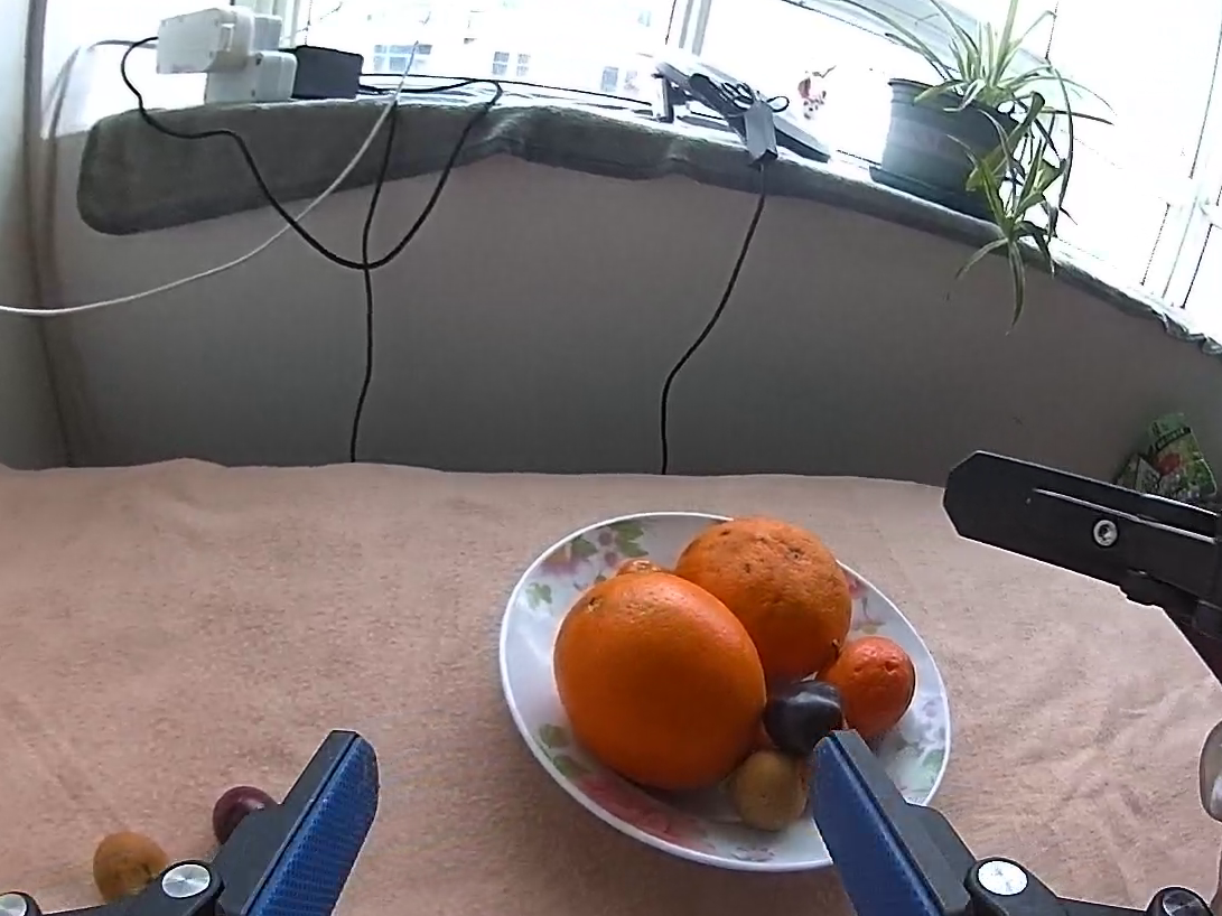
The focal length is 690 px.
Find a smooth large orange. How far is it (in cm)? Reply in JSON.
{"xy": [660, 673], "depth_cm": 19.7}
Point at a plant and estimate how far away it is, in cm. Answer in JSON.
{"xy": [989, 72], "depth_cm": 47.3}
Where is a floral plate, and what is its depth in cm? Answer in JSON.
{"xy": [691, 825], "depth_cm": 20.4}
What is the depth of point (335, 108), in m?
0.36
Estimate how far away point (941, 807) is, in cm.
24.3
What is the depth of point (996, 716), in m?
0.29
